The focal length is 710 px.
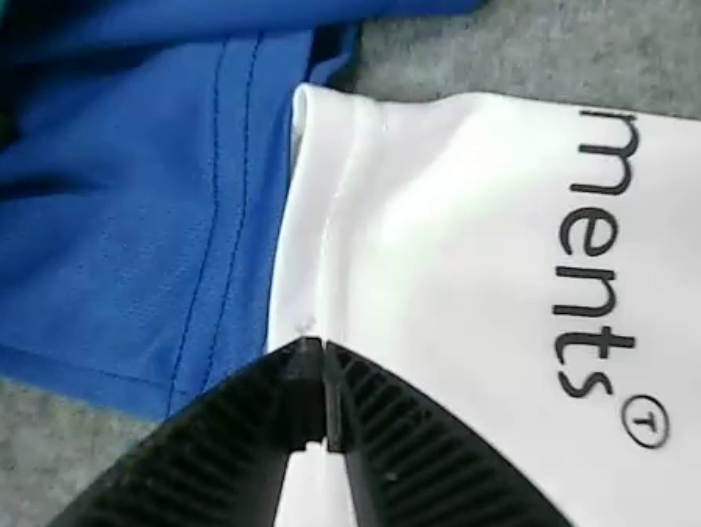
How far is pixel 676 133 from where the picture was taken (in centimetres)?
16.2

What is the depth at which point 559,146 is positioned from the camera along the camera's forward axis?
0.529 ft

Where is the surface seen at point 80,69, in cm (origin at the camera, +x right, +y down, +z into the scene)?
(-6.0, -4.3, 15.7)

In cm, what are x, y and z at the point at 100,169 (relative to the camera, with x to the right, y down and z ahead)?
(-5.5, -2.1, 15.6)

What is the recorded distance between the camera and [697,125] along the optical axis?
0.163 meters

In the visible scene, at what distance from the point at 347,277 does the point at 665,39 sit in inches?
3.62

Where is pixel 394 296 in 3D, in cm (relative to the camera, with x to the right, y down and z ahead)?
(1.0, 0.7, 16.0)

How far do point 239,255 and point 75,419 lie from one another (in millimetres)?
53

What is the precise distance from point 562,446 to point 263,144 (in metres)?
0.094

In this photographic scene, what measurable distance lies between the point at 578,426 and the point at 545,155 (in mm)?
61

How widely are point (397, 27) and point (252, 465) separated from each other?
0.108 meters

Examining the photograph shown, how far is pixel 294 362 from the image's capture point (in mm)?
117

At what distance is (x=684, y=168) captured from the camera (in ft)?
0.532

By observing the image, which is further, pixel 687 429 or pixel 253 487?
pixel 687 429

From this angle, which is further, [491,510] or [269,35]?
[269,35]

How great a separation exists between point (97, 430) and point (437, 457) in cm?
9.7

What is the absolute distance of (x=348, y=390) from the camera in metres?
0.110

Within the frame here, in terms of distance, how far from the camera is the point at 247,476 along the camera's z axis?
3.74 inches

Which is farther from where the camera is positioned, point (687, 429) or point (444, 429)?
point (687, 429)

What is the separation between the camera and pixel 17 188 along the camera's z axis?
15.7cm

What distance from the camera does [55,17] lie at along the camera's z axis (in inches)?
5.92
